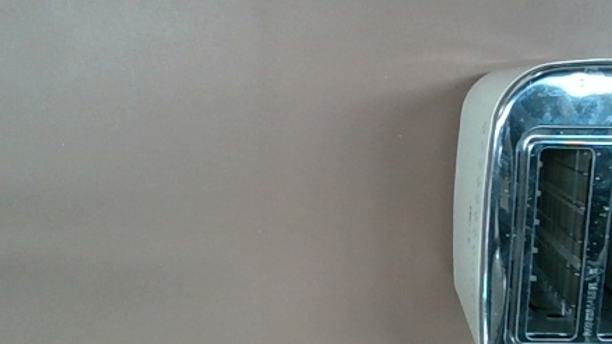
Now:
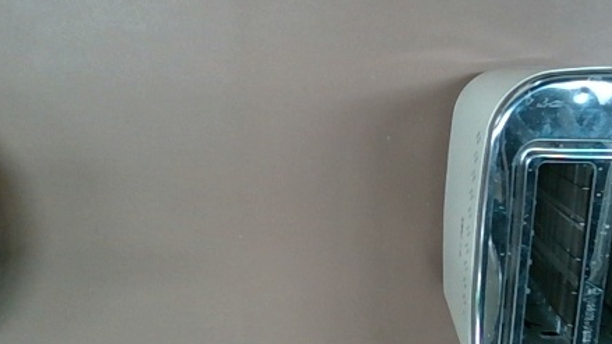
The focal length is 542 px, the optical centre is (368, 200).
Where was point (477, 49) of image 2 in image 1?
[484, 51]
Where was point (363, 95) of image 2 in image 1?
[376, 95]
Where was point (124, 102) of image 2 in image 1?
[152, 103]
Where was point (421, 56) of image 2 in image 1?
[431, 58]
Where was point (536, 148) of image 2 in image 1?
[537, 134]
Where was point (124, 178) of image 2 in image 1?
[151, 176]
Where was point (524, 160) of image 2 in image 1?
[527, 146]
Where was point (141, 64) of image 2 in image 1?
[168, 68]
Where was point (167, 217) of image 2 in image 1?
[191, 213]
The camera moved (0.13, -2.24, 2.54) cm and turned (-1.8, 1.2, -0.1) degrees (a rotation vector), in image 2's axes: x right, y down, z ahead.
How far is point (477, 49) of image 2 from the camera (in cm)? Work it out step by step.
Match in image 1: (484, 51)
Lens distortion: small
With the camera's turn undone = (484, 51) rotated by (1.8, -1.2, 0.1) degrees = (473, 33)
Parallax in y = 33 − 49 = -16 px
Pixels from centre = 33 − 200 = -167 px
Depth = (focal length × move down − pixels from centre × move ahead) ÷ parallax = (542 × (-2.24) − (-167) × 2.54) ÷ (-16) = (-1214.08 − (-424.18)) ÷ (-16) = -789.9 ÷ (-16) = 49.4 cm
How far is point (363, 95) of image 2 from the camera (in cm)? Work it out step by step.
Match in image 1: (376, 95)
Lens distortion: small
With the camera's turn undone = (376, 95) rotated by (1.8, -1.2, 0.1) degrees = (365, 77)
Parallax in y = 77 − 95 = -18 px
Pixels from centre = 77 − 200 = -123 px
Depth = (focal length × move down − pixels from centre × move ahead) ÷ parallax = (542 × (-2.24) − (-123) × 2.54) ÷ (-18) = (-1214.08 − (-312.42)) ÷ (-18) = -901.66 ÷ (-18) = 50.1 cm
